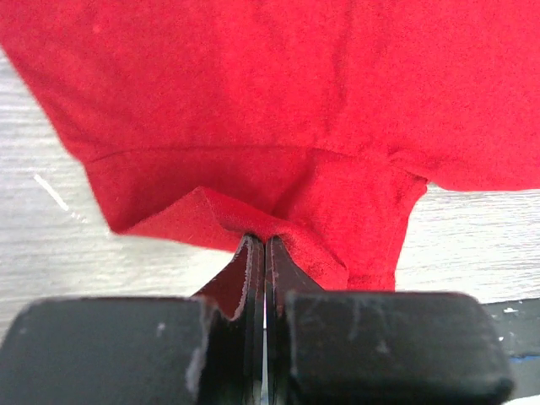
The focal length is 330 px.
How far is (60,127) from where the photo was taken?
0.559ft

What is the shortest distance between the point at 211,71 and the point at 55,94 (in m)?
0.080

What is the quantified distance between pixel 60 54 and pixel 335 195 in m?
0.169

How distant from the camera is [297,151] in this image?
20.3cm

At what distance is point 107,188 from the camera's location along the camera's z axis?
18.3cm

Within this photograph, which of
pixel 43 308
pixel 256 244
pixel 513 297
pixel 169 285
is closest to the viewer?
pixel 43 308

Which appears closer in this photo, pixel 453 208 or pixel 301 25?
pixel 301 25

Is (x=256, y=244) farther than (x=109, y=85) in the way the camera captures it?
No

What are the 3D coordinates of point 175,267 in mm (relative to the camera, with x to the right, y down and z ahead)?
(-60, 39, 207)

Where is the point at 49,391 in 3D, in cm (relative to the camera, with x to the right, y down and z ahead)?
(-1.9, 1.6, 2.9)

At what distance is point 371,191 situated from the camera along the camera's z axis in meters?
0.217

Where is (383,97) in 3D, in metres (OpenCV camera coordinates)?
(0.070, -0.067, 0.206)

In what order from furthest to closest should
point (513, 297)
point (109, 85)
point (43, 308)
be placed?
point (513, 297)
point (109, 85)
point (43, 308)

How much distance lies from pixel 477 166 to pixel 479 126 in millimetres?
27

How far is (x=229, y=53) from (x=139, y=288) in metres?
0.150

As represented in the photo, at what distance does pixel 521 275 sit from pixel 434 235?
0.100 meters

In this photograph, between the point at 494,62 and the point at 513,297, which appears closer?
the point at 494,62

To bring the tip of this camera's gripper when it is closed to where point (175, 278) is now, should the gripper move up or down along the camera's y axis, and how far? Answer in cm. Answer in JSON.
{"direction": "down", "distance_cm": 2.9}

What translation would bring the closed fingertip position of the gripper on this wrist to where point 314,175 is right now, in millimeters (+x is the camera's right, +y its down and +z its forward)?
(30, -36, 56)

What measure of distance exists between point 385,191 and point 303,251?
74mm

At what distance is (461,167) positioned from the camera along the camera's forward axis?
0.750ft

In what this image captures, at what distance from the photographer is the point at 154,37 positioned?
0.171m

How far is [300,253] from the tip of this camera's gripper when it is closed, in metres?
0.044

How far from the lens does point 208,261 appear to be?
0.693 feet

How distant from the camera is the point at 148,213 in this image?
0.192m

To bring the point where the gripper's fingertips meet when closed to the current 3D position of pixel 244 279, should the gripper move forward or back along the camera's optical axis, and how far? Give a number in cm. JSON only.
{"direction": "back", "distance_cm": 5.6}

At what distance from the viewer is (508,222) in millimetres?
256
